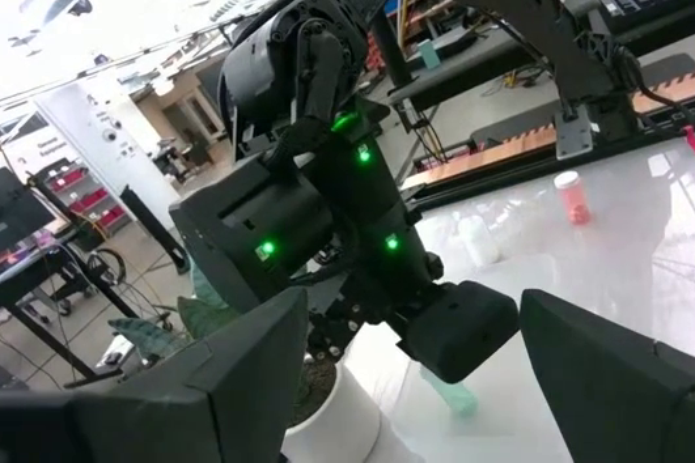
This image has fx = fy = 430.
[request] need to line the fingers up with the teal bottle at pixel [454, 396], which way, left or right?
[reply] Right
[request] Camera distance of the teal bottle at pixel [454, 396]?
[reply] 36.1 centimetres
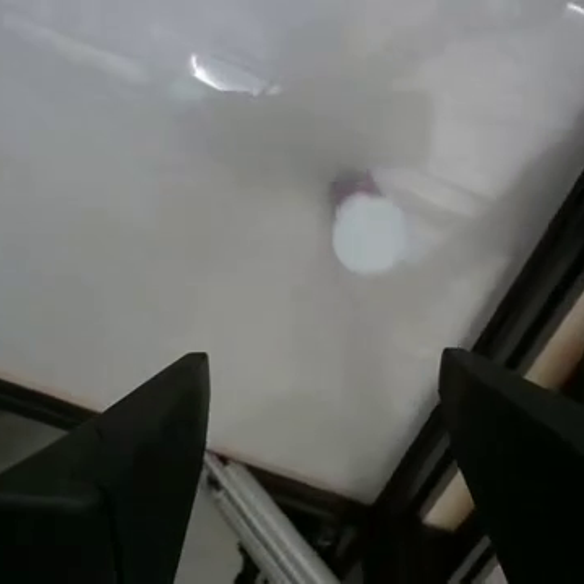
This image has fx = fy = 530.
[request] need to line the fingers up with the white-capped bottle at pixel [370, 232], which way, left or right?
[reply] Right
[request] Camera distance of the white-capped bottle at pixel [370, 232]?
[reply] 17.9 centimetres
